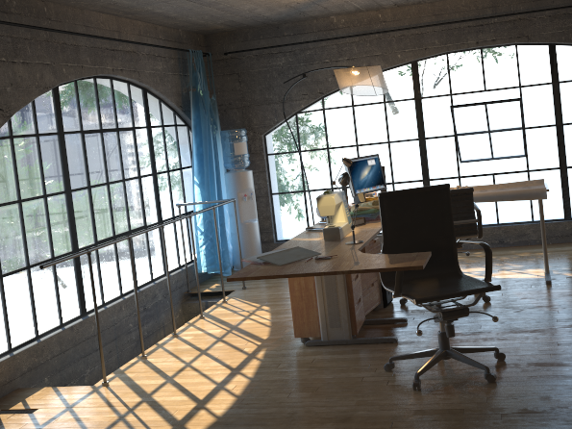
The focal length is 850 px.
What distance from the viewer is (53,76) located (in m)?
6.05

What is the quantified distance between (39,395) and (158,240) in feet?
55.9

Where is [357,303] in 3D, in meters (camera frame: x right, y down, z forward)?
(0.48, 0.59, 5.69)

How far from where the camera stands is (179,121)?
2919cm

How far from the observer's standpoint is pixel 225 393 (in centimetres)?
479

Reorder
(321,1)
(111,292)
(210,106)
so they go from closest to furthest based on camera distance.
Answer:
1. (321,1)
2. (210,106)
3. (111,292)

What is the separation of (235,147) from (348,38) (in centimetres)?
162

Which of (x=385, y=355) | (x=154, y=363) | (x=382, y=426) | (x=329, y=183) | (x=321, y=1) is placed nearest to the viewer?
(x=382, y=426)

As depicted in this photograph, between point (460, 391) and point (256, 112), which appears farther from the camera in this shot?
point (256, 112)

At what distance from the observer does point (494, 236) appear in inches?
335

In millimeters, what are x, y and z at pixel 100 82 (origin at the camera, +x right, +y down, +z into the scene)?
(-6257, -4465, 28578)

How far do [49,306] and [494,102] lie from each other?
48.2 ft

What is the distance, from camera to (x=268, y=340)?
19.2 ft

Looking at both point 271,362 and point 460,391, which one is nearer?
point 460,391

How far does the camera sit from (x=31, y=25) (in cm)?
556

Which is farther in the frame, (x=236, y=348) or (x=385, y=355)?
(x=236, y=348)

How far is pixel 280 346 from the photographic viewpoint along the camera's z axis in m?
5.66

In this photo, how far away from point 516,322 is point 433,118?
1722cm

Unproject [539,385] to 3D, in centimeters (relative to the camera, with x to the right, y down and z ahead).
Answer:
(129, 86, 432)

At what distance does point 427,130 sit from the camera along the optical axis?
2234cm

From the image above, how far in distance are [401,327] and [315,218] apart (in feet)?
61.6

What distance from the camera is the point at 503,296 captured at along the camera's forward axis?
635 cm

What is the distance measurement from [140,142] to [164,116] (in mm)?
6050
